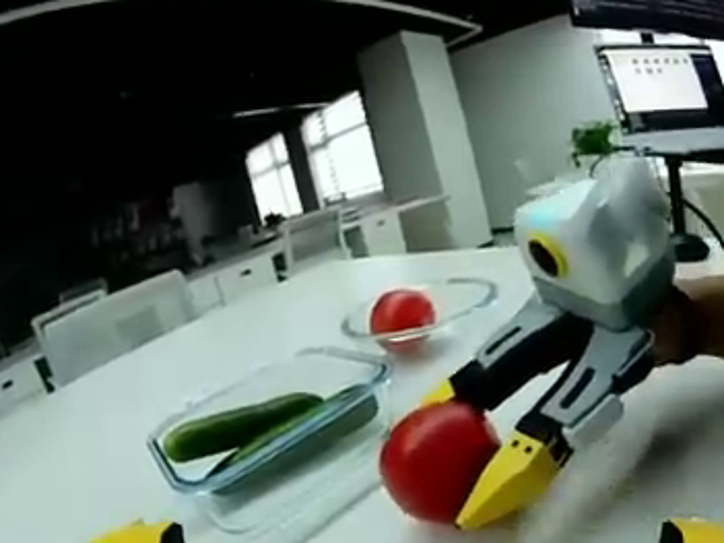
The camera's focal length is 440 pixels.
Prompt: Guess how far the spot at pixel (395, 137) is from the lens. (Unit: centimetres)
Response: 455.1 centimetres

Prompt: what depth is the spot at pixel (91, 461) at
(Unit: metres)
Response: 0.436 metres

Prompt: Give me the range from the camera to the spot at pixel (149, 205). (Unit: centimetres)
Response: 369.5 centimetres

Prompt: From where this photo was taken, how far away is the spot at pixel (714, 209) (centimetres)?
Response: 218.7 centimetres

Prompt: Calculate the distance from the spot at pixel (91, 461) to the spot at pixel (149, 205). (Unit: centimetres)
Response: 374.5 centimetres

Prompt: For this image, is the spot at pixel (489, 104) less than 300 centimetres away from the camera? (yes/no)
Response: no

